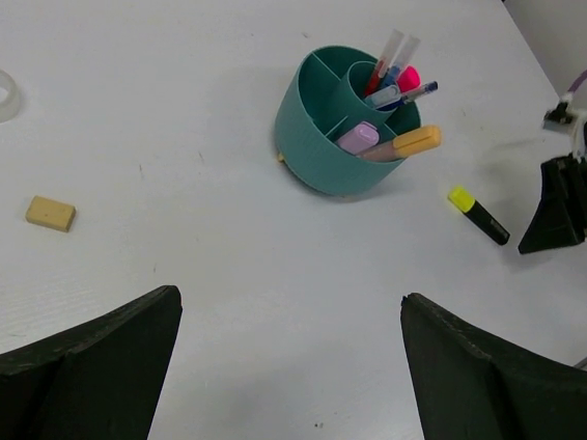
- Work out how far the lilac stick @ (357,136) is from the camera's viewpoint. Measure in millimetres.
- Somewhere near 352 millimetres.
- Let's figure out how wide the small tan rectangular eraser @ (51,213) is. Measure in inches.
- That'd be about 0.9 inches.
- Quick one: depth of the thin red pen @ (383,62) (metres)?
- Approximately 0.404 metres.
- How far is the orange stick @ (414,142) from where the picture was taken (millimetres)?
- 400 millimetres, roughly.
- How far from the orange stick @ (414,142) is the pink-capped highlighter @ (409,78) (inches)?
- My estimate is 2.7 inches.
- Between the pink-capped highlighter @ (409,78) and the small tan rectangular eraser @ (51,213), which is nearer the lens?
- I'd say the small tan rectangular eraser.
